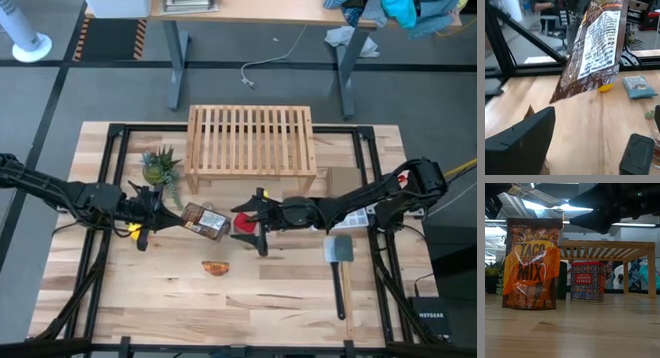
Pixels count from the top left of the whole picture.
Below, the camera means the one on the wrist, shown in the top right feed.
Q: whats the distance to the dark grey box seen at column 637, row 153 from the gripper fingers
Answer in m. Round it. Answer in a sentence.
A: From the fingertips, the distance to the dark grey box seen at column 637, row 153 comes to 0.11 metres.
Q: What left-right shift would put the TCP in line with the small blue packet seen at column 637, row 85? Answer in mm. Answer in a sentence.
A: The lateral offset of the small blue packet seen at column 637, row 85 from the gripper fingertips is 114 millimetres right.
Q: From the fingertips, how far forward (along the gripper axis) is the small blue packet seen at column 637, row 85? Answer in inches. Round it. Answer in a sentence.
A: Along where the gripper points, the separation between its tips and the small blue packet seen at column 637, row 85 is 12 inches.
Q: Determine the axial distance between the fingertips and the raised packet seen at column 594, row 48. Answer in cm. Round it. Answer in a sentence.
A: To be level with the raised packet seen at column 594, row 48, the gripper must still advance 3 centimetres.
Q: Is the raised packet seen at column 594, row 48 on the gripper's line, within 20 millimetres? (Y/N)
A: N
